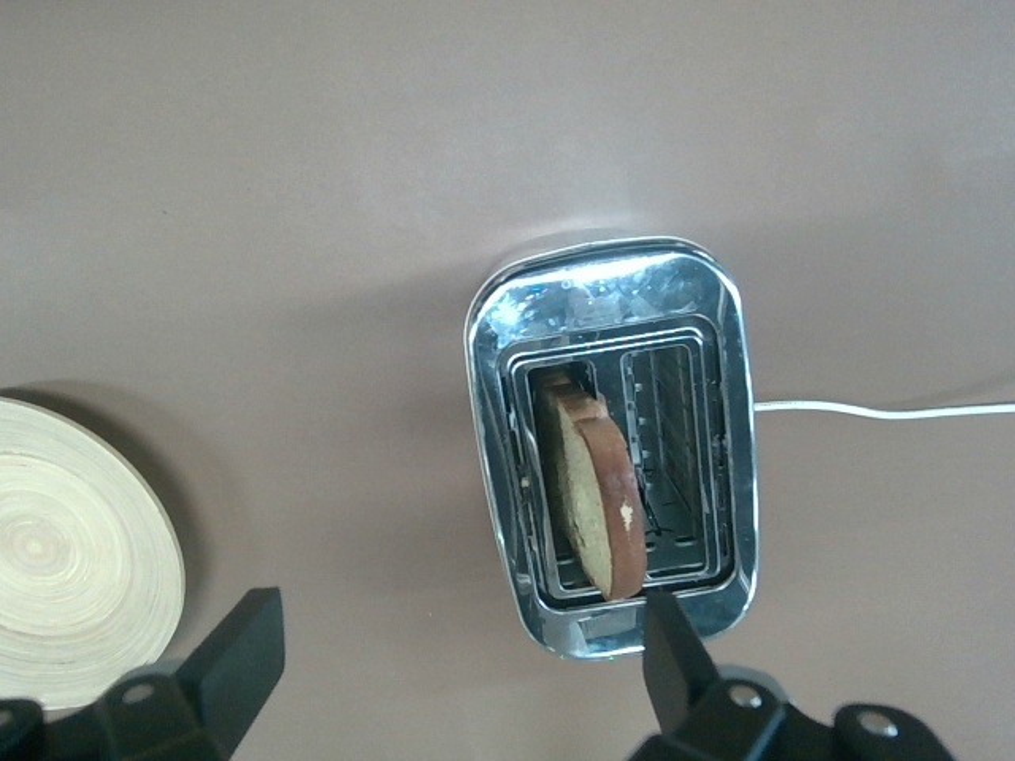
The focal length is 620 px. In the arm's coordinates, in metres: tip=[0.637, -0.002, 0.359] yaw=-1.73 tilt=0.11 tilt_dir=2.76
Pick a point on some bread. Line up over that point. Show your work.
Bread: pixel (593, 495)
Going straight down, the gripper lands at: (496, 417)
Error right in the picture ≈ 0.050 m
Error up in the picture ≈ -0.030 m
Picture right, in the arm's axes = (cos(yaw), sin(yaw)) = (cos(-1.73), sin(-1.73)) = (-0.159, -0.987)
Picture up, in the arm's axes = (-sin(yaw), cos(yaw)) = (0.987, -0.159)
Move = error right × picture right + error up × picture up = 0.050 × (-0.159, -0.987) + (-0.030) × (0.987, -0.159) = (-0.038, -0.045) m
Target = tip + move = (0.637, -0.002) + (-0.038, -0.045) = (0.599, -0.047) m
Distance to move = √((-0.038)² + (-0.045)²) = 0.059 m
Lined up already (within 0.02 m)? 0.059 ≥ 0.02, so no
